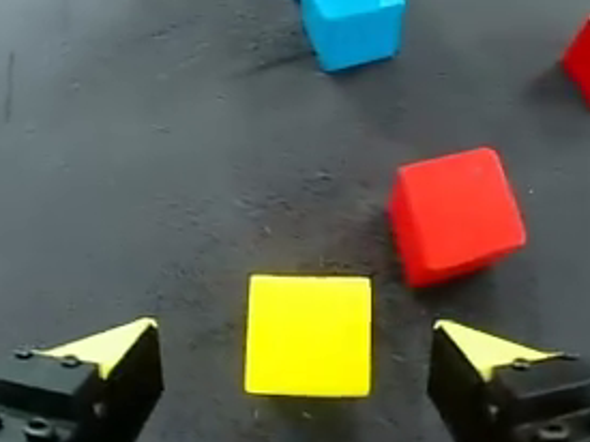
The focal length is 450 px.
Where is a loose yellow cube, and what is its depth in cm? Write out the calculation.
Location: (305, 333)
Opposite edges: (245, 336), (370, 336)
Apparent span = 370 - 245 = 125 px
Real span ≈ 3.1 cm
Distance from the camera = focal length · real span / apparent span = 450 · 3.1 / 125 = 11.2 cm
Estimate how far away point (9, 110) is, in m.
0.177
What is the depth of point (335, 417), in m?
0.121
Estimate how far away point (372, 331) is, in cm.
13.1
